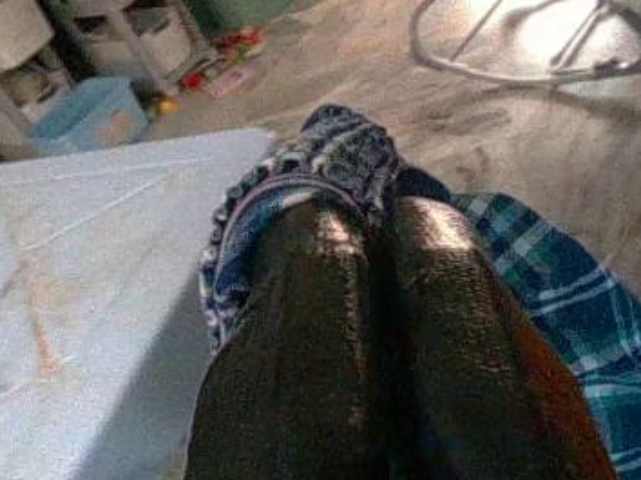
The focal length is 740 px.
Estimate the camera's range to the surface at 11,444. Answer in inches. The surface at 11,444 sits 11.5 in from the camera.
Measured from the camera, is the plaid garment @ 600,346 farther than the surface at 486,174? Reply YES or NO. NO
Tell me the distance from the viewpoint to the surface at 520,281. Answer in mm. From where the picture was taken, the surface at 520,281 is about 129 mm away.
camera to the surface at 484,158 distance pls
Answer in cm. In camera coordinates, the surface at 484,158 has a depth of 142.7 cm.
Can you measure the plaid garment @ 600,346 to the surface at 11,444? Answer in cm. Measured point to point, the plaid garment @ 600,346 and the surface at 11,444 are 24.3 cm apart.
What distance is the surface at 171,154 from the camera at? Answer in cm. The range from the camera to the surface at 171,154 is 43.6 cm.
